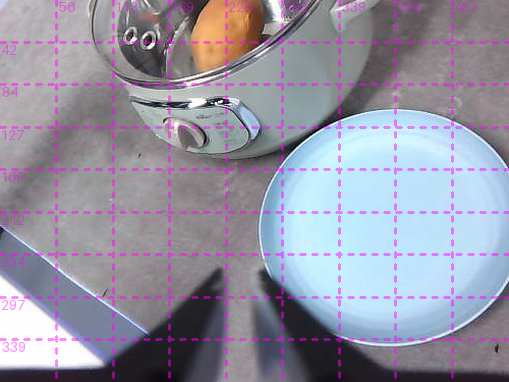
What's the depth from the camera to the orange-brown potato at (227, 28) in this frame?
Around 16.3 inches.
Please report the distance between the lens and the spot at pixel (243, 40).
Around 16.5 inches.
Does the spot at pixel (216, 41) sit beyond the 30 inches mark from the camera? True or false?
False.
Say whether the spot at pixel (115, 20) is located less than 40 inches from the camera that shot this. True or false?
True.
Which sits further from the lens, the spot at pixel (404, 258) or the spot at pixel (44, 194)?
The spot at pixel (44, 194).
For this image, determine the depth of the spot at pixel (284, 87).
Around 14.6 inches.
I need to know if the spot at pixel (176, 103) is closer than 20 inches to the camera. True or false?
True.
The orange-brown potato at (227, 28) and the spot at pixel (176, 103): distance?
Around 3.7 inches.
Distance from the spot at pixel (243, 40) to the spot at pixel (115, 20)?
Around 5.1 inches.
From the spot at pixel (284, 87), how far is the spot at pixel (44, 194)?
Around 13.8 inches.
